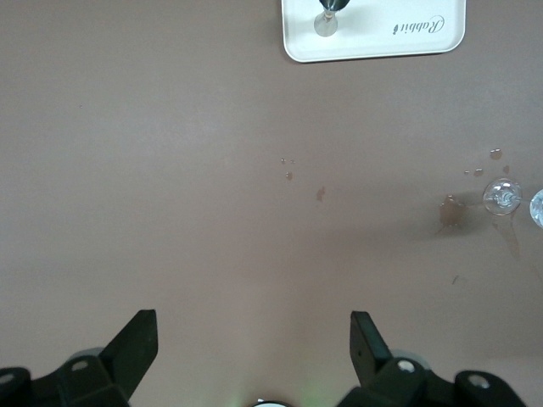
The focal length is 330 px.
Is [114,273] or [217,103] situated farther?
[114,273]

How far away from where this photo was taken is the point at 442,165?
601mm

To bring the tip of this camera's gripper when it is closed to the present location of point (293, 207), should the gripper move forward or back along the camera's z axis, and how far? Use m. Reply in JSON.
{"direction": "forward", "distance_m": 0.458}

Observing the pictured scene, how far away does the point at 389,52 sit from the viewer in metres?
0.568

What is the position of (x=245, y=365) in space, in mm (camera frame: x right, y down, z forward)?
(-59, 328, 680)

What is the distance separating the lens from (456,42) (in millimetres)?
562

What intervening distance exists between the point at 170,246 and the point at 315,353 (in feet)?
1.195

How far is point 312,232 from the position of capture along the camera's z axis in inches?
24.76

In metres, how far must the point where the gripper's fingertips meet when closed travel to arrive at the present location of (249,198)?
0.466

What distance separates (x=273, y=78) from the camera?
585mm

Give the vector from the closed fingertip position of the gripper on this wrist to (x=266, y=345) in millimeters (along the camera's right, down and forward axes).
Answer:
(-5, 221, 507)

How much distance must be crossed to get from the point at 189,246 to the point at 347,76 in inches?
16.92

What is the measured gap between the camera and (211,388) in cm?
69.1

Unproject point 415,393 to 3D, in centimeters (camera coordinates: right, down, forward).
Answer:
(4.0, 5.3, 9.3)

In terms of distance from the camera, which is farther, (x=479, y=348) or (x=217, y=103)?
(x=479, y=348)

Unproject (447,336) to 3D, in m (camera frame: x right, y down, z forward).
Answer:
(0.348, 0.260, 0.656)

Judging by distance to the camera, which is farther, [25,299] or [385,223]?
[25,299]

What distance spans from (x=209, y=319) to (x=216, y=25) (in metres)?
0.554

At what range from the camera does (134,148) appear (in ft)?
2.007

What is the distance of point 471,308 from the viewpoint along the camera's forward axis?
25.38 inches

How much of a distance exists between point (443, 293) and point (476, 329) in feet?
0.342

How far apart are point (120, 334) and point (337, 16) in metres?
0.601

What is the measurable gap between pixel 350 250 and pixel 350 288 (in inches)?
3.06

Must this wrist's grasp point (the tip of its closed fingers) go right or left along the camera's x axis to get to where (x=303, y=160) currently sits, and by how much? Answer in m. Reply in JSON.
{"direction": "right", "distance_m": 0.064}

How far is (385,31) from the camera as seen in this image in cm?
56.4
